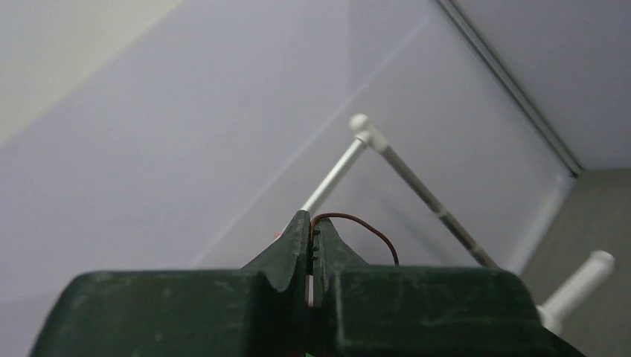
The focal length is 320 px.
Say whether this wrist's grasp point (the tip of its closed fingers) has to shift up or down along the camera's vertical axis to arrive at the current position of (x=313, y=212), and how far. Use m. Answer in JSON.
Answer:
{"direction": "down", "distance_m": 0.026}

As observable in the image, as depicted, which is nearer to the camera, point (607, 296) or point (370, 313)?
point (370, 313)

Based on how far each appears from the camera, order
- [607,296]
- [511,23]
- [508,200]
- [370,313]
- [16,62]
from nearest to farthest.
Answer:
[370,313]
[16,62]
[607,296]
[511,23]
[508,200]

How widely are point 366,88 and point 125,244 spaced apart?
563 millimetres

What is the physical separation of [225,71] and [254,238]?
0.328m

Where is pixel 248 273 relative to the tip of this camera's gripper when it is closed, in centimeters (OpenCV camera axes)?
(-0.5, -0.7, -11.3)

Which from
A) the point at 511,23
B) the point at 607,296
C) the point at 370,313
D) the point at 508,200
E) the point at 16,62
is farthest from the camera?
the point at 508,200

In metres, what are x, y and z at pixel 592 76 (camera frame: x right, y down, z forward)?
(0.584, -0.220, 0.670)

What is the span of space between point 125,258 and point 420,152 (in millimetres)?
629

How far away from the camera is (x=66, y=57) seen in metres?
0.544

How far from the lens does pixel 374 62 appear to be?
2.358 feet

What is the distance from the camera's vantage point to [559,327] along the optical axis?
611 millimetres

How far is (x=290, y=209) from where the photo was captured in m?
0.642

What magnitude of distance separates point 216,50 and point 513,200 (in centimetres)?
77.6

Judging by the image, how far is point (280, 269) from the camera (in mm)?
81

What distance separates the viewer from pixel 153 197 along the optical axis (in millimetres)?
571

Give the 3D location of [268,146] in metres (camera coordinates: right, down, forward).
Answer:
(-0.091, -0.068, 0.638)

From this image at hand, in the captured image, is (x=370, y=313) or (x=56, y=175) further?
(x=56, y=175)

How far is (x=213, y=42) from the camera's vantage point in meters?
0.617

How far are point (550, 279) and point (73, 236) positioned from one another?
0.943 meters

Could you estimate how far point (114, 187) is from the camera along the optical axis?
0.553 m

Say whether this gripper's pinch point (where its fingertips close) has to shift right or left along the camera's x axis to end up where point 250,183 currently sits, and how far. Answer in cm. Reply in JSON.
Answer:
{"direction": "left", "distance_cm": 12.3}

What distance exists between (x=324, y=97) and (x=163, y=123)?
0.318 metres

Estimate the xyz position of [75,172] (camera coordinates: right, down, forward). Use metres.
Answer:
(-0.404, -0.013, 0.537)

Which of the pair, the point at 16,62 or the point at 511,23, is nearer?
the point at 16,62

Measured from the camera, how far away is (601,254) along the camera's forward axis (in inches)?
24.74

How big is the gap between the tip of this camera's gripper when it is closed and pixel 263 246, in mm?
495
